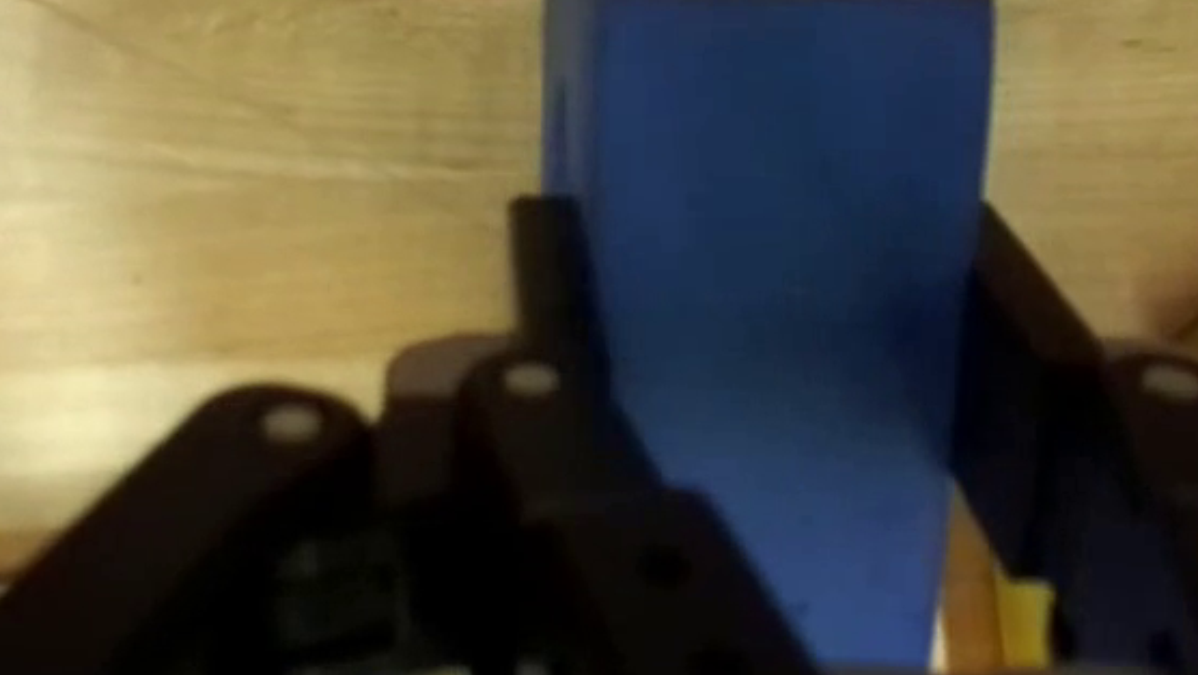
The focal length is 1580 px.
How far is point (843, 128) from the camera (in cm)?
14.4
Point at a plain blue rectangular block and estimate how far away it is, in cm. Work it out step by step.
Location: (774, 42)
Endpoints: (592, 268), (965, 279)
Span in pixels = √((965 - 592)² + (279 - 268)²) = 373 px
Physical span ≈ 3.5 cm
Distance = focal length · physical span / span in pixels = 1580 · 3.5 / 373 = 14.8 cm
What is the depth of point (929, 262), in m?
0.147
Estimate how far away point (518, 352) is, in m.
0.129
